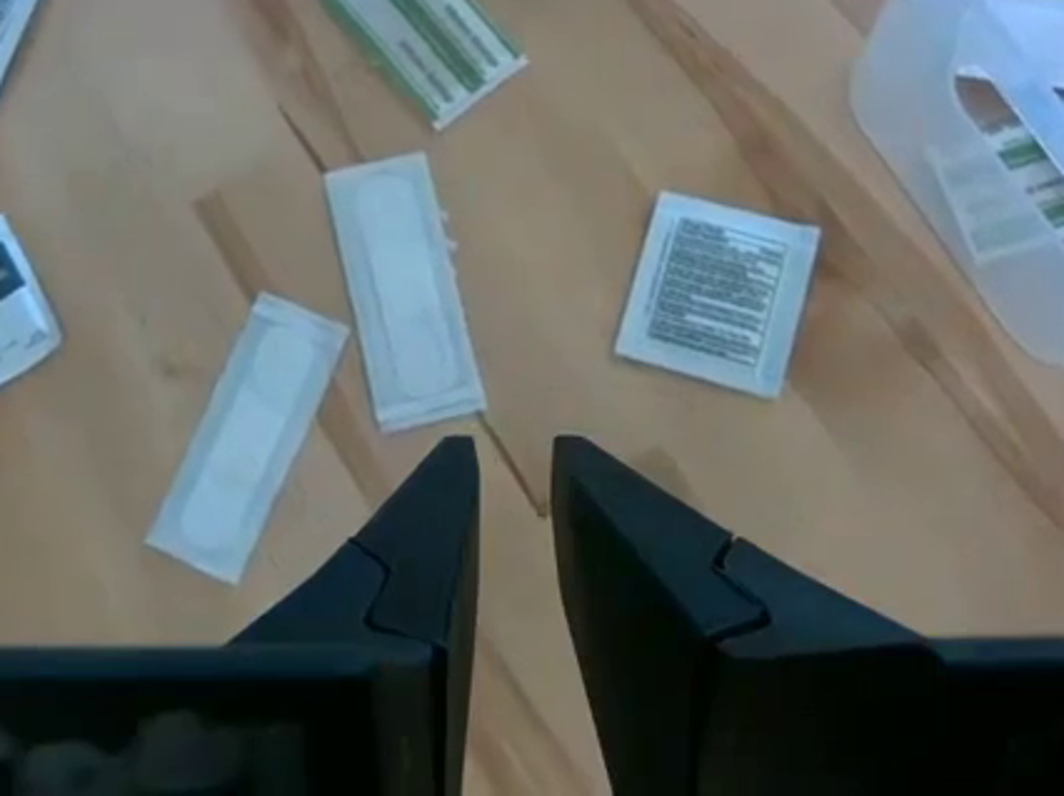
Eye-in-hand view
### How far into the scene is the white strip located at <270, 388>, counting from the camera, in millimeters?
265

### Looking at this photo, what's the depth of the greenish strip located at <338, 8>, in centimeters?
28.7

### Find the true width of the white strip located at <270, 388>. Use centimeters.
3.3

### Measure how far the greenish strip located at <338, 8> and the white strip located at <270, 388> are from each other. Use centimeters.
13.6

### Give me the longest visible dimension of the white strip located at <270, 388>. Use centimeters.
8.9

